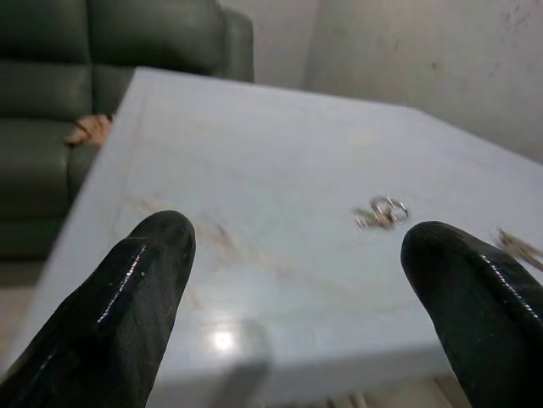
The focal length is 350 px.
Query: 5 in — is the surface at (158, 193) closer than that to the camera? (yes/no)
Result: no
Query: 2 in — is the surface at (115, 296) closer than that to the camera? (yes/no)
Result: no
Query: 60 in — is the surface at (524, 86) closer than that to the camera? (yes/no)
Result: yes
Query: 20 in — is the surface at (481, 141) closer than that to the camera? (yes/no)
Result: no
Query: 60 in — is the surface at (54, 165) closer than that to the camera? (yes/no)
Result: yes
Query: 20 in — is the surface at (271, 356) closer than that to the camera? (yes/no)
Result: yes
